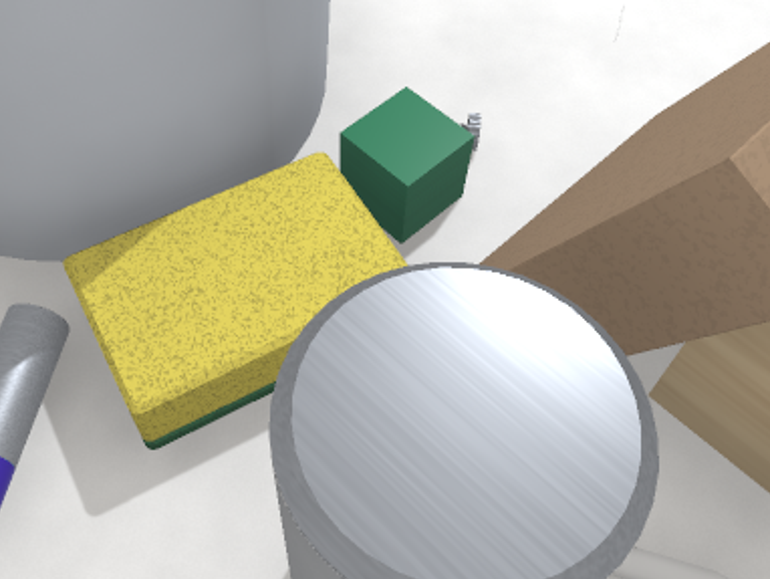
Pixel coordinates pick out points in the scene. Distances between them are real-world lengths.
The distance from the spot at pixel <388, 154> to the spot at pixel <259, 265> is 6.1 centimeters.
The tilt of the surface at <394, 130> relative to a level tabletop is 0°.
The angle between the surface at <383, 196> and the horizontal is 90°.
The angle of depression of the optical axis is 57°.
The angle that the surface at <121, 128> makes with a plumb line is 2°.
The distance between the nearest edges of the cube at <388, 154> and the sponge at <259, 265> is 0.7 centimeters.
